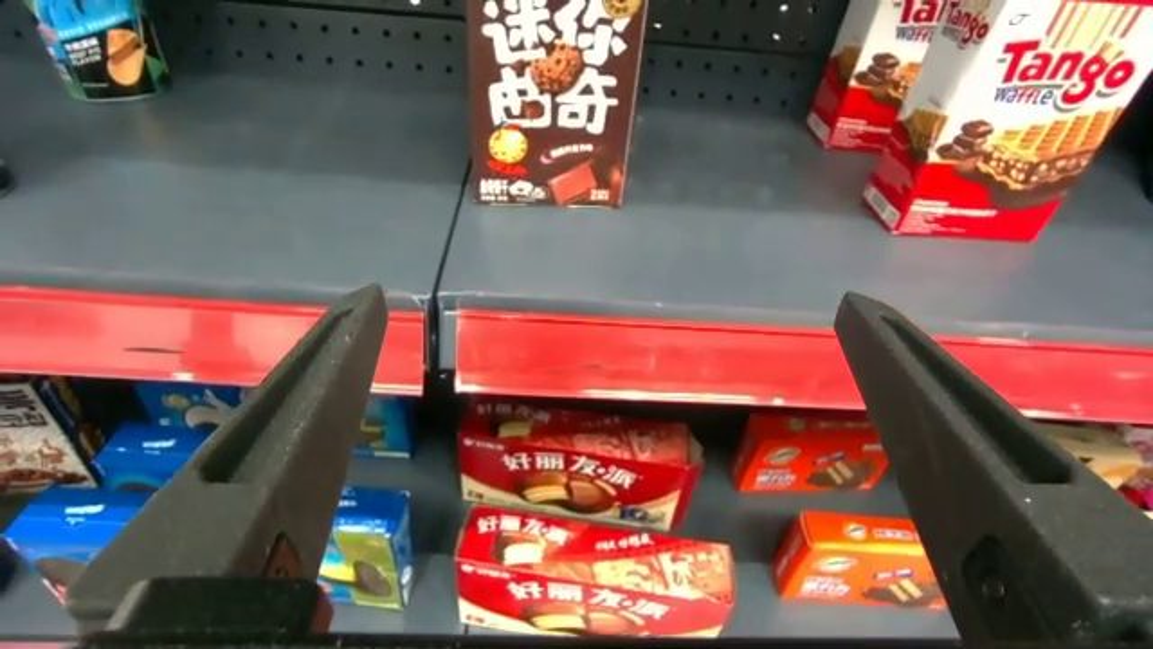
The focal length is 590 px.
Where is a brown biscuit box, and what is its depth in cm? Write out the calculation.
Pixel: (553, 47)
Edge pixels: (471, 103), (635, 103)
Size in pixels = 635 - 471 = 164 px
Physical size: about 8.5 cm
Distance = focal length * physical size / size in pixels = 590 * 8.5 / 164 = 30.6 cm
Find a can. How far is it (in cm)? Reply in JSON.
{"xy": [98, 33], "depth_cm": 38.1}
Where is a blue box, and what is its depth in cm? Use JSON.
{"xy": [69, 521], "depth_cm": 44.8}
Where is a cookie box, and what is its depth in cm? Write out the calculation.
Pixel: (559, 575)
Edge pixels: (456, 562), (735, 602)
Size in pixels = sqrt((735 - 456)^2 + (602 - 562)^2) = 282 px
Physical size: about 22.7 cm
Distance = focal length * physical size / size in pixels = 590 * 22.7 / 282 = 47.5 cm
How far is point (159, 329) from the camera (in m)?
0.26
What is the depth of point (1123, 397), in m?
0.30
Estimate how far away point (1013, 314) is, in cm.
29.4
